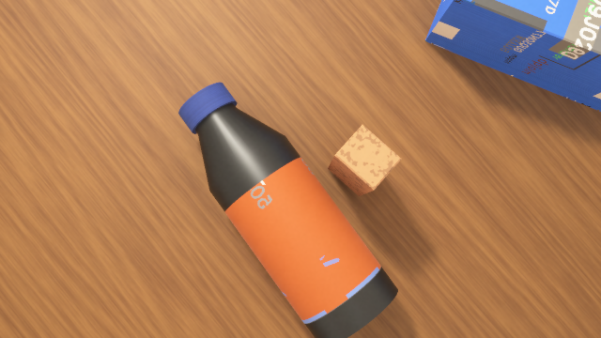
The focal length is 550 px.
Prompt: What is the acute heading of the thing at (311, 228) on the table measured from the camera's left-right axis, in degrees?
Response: 54 degrees

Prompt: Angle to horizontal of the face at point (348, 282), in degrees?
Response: 14 degrees

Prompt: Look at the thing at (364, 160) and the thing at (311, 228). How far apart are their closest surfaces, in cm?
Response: 1 cm

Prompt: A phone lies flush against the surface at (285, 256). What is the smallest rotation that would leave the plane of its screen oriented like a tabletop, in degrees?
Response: 27 degrees

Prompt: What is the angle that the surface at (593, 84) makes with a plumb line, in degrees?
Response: 0 degrees

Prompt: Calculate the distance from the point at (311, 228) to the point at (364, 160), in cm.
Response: 4 cm

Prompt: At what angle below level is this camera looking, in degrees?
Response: 85 degrees

